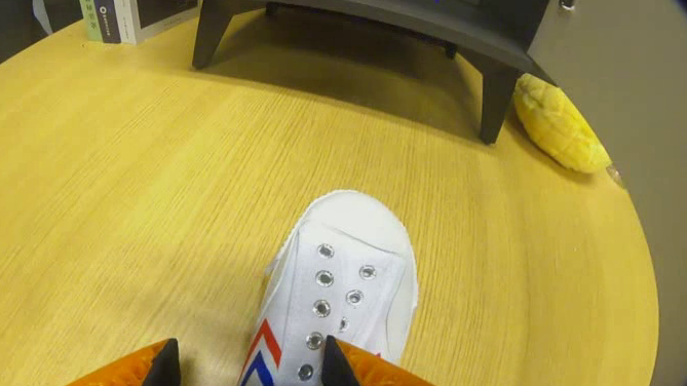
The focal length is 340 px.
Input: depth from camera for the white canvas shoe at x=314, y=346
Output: 13.7 cm
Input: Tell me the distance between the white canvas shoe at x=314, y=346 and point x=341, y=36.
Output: 47.3 cm
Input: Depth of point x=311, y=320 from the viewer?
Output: 14.1 cm
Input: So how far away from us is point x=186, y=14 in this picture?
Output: 41.1 cm
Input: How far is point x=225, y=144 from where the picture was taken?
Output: 26.8 cm
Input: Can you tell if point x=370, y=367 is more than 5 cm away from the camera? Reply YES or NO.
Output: YES
